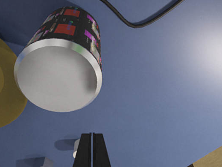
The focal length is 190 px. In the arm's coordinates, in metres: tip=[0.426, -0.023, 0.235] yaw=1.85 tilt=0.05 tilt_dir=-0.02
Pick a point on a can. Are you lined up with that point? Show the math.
Can: pixel (62, 62)
Spot straight below the gripper: (94, 54)
Offset right in the image ≈ -0.025 m
Offset up in the image ≈ 0.049 m, after correcting for the viewing angle (in raw pixels, the point is below the landing spot)
Image right, in the arm's axes = (cos(yaw), sin(yaw)) = (cos(1.85), sin(1.85)) = (-0.276, 0.961)
Image up, in the arm's axes = (-sin(yaw), cos(yaw)) = (-0.961, -0.276)
Move = offset right × image right + offset up × image up = -0.025 × (-0.276, 0.961) + 0.049 × (-0.961, -0.276) = (-0.040, -0.038) m
New position = tip + move = (0.426, -0.023) + (-0.040, -0.038) = (0.386, -0.061) m
Length of the move = √((-0.040)² + (-0.038)²) = 0.055 m
Lined up (within 0.02 m)? 0.055 ≥ 0.02, so no
